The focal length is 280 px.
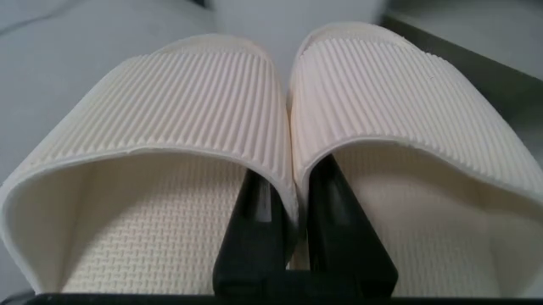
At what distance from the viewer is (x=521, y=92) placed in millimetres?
276

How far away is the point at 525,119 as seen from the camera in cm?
28.6

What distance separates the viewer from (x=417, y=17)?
0.308 metres

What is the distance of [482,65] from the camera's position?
0.951ft

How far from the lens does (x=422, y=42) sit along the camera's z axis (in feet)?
1.051

